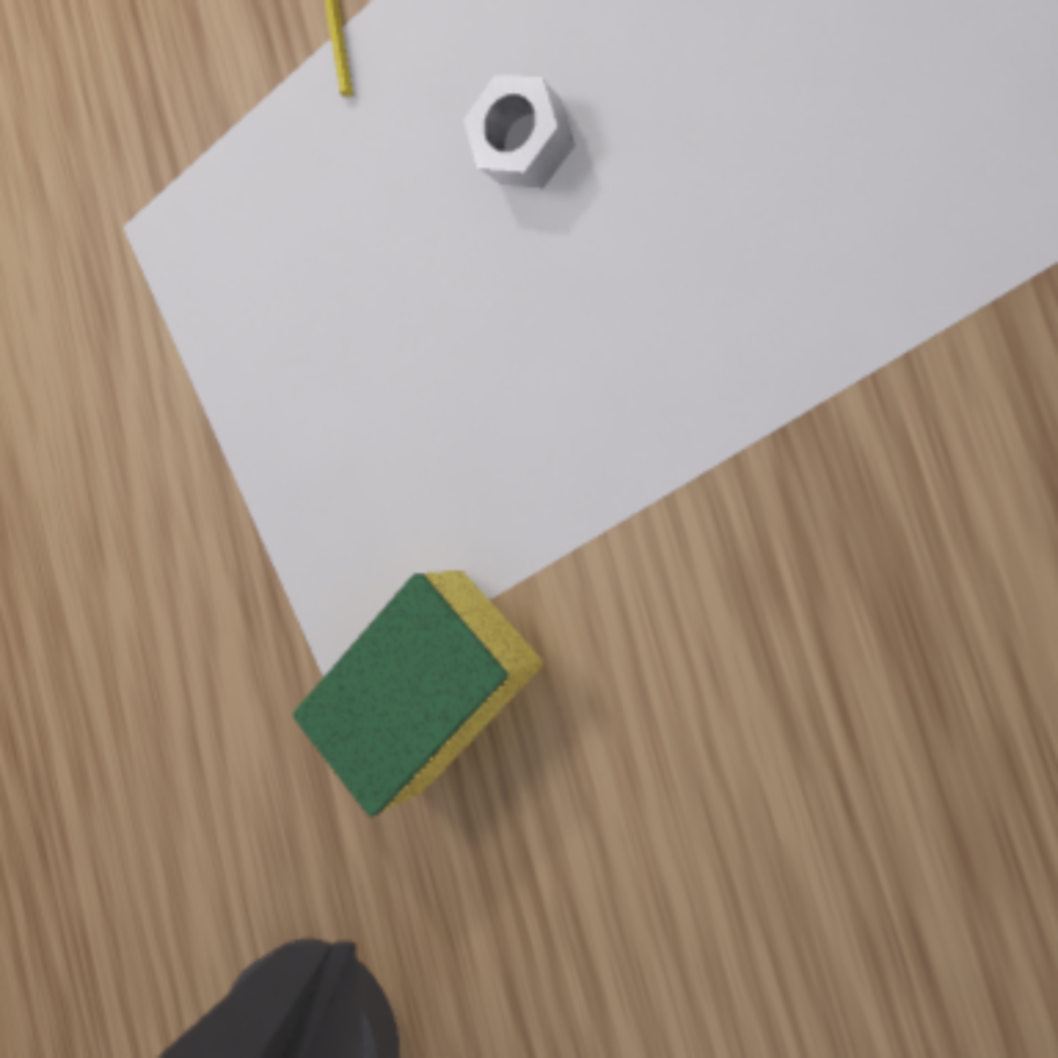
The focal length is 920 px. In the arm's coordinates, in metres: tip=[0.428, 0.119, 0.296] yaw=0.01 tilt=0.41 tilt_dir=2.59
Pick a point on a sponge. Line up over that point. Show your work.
Sponge: pixel (414, 690)
Where the gripper would land: (890, 654)
Gap right in the image ≈ -0.184 m
Gap up in the image ≈ -0.015 m
Image right, in the arm's axes = (cos(yaw), sin(yaw)) = (cos(0.01), sin(0.01)) = (1.000, 0.010)
Image up, in the arm's axes = (-sin(yaw), cos(yaw)) = (-0.010, 1.000)
Move = gap right × image right + gap up × image up = -0.184 × (1.000, 0.010) + (-0.015) × (-0.010, 1.000) = (-0.184, -0.017) m
Target = tip + move = (0.428, 0.119) + (-0.184, -0.017) = (0.244, 0.102) m
Distance to move = √((-0.184)² + (-0.017)²) = 0.185 m
Lined up already (within 0.02 m)? 0.185 ≥ 0.02, so no
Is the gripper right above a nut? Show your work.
Nut: pixel (502, 117)
Where the gripper would land: (890, 654)
Gap right in the image ≈ -0.155 m
Gap up in the image ≈ 0.229 m
Image right, in the arm's axes = (cos(yaw), sin(yaw)) = (cos(0.01), sin(0.01)) = (1.000, 0.010)
Image up, in the arm's axes = (-sin(yaw), cos(yaw)) = (-0.010, 1.000)
Move = gap right × image right + gap up × image up = -0.155 × (1.000, 0.010) + 0.229 × (-0.010, 1.000) = (-0.157, 0.227) m
Target = tip + move = (0.428, 0.119) + (-0.157, 0.227) = (0.271, 0.346) m
Distance to move = √((-0.157)² + 0.227²) = 0.276 m
Lined up (within 0.02 m)? 0.276 ≥ 0.02, so no
